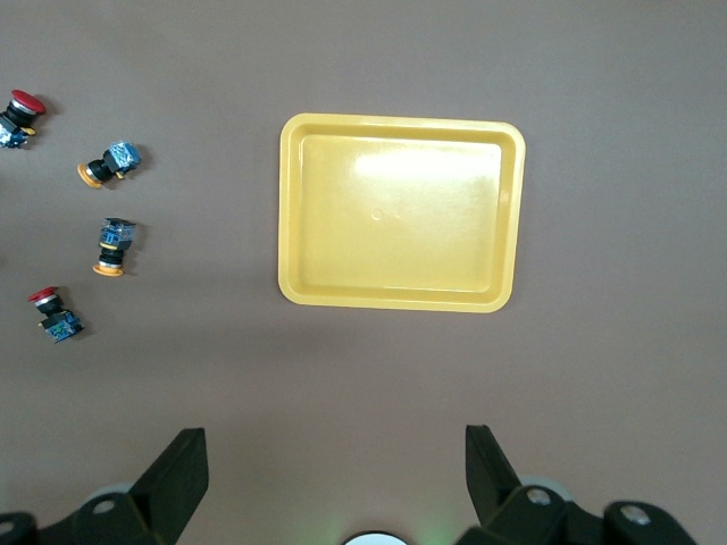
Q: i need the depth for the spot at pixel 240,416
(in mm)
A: 692 millimeters or so.
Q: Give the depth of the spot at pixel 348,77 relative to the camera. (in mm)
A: Estimated at 609 millimeters.
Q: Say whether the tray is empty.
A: Yes, the tray is empty.
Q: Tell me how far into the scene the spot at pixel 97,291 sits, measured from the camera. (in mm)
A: About 665 millimeters.
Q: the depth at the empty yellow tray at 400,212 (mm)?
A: The depth is 638 millimeters.
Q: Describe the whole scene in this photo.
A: An empty yellow rectangular tray with rounded corners lies on a plain grey surface. To its left are four small objects with blue and black parts, two with red ends and two with orange-yellow ends. Black gripper parts show along the bottom edge.
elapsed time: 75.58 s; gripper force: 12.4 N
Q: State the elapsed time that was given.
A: The elapsed time is 75.58 s.
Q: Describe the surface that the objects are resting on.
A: The objects are resting on a plain, smooth grey surface.
